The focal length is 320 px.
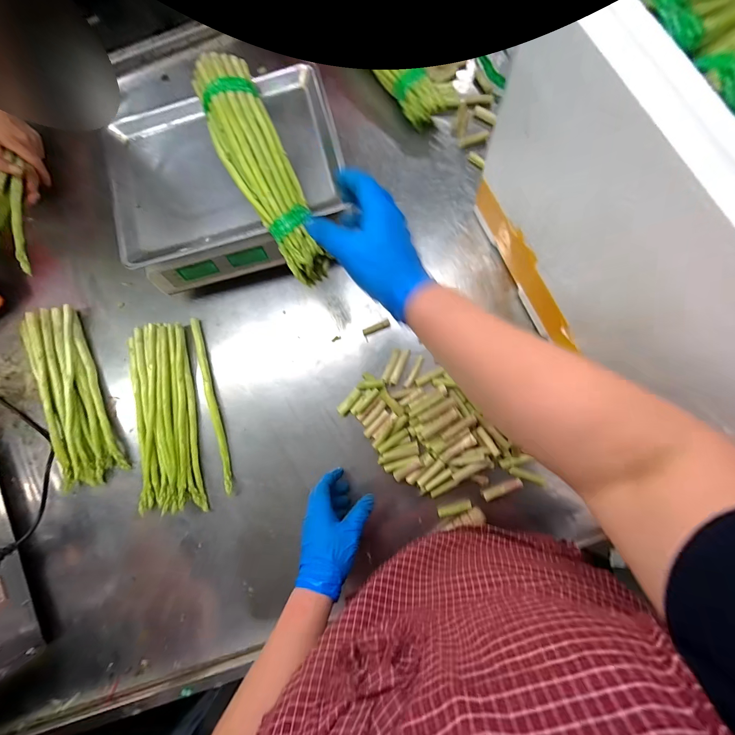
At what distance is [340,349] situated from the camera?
21.00 inches

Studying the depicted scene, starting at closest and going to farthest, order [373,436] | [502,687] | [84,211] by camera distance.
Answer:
[502,687], [373,436], [84,211]

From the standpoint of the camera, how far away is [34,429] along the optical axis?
55.4 cm

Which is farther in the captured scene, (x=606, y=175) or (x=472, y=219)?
(x=472, y=219)

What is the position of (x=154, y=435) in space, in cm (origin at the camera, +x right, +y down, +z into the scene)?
(-34.6, 11.1, 51.4)

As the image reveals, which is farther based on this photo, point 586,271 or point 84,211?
point 84,211

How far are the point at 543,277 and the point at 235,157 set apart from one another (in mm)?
422

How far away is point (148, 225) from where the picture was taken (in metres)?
0.452

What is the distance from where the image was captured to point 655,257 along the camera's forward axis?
26.4cm

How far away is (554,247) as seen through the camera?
380 millimetres

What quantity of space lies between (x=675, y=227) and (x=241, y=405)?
0.554 meters

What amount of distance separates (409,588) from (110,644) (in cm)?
55.7

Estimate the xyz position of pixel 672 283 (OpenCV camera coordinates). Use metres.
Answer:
(0.251, -0.069, 0.260)

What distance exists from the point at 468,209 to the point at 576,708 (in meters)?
0.593

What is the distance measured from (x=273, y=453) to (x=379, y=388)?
0.202m

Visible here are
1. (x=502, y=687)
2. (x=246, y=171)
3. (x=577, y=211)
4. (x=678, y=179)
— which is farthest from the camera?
(x=246, y=171)

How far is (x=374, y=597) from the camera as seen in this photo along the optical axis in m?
0.281

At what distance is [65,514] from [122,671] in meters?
0.266

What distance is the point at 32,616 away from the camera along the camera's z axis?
19.60 inches

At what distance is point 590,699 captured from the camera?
0.437 ft

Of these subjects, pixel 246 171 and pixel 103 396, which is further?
pixel 103 396

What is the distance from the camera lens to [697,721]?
0.118m

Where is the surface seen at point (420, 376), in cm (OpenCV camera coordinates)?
(8.4, 1.5, 50.8)
